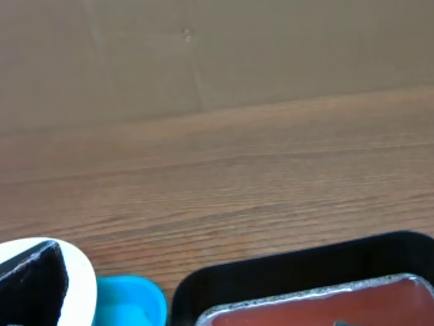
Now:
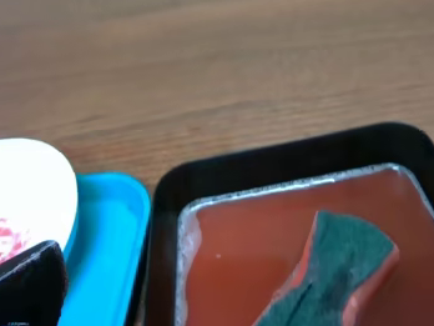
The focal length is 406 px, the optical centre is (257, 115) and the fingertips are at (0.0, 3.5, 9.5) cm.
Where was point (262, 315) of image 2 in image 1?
out of view
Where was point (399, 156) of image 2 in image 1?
[416, 267]
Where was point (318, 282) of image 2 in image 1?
out of view
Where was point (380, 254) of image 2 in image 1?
out of view
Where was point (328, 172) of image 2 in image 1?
[345, 282]
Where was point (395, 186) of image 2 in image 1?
[414, 298]
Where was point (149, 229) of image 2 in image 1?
out of view
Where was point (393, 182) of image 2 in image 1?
[411, 294]
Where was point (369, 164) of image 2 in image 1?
[387, 274]
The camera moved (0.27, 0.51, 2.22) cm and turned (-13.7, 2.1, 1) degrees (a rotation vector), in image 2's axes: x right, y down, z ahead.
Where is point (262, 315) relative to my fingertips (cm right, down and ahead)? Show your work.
In image 1: out of view, so can't triangulate
Depth by eye ~ 21.8 cm
Right of the camera = (x - centre x) * depth / focal length = (262 - 257) * 21.8 / 406 = 0.3 cm
Down from the camera = (y - centre y) * depth / focal length = (315 - 115) * 21.8 / 406 = 10.7 cm
From the fingertips = (right, down, depth) - fingertips = (0.3, 10.7, 21.8) - (0.0, 3.5, 9.5) = (0.3, 7.2, 12.3) cm
Would the fingertips close on that exact spot? no
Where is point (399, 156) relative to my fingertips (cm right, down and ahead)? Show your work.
In image 1: (416, 267)
Lens distortion: small
With the camera's turn undone = (416, 267) rotated by (13.7, -2.1, -1) degrees = (392, 160)
Shift in x = 392 - 399 = -7 px, too small to triangulate
Depth by eye ~ 29.3 cm
Right of the camera = (x - centre x) * depth / focal length = (399 - 257) * 29.3 / 406 = 10.2 cm
Down from the camera = (y - centre y) * depth / focal length = (156 - 115) * 29.3 / 406 = 3.0 cm
From the fingertips = (right, down, depth) - fingertips = (10.2, 3.0, 29.3) - (0.0, 3.5, 9.5) = (10.2, -0.5, 19.8) cm
Would the fingertips close on that exact spot? no
